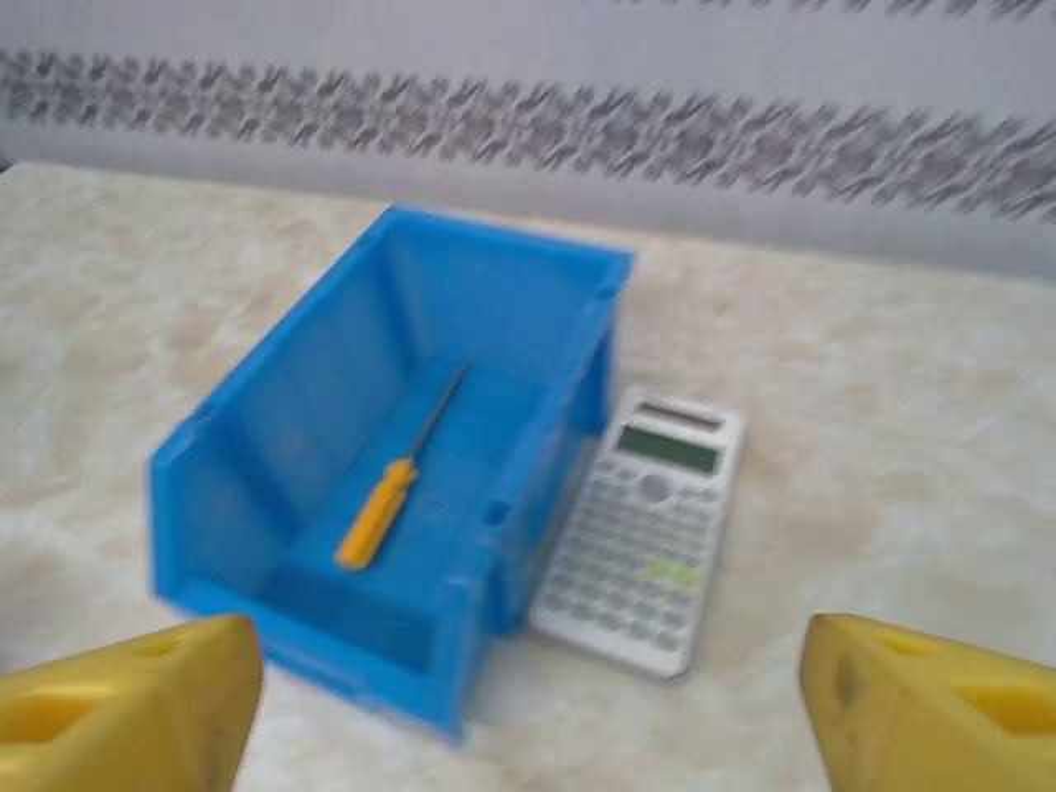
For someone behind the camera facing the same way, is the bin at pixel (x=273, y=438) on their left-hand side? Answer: Yes
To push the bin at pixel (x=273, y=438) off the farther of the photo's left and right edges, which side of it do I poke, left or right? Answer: Left
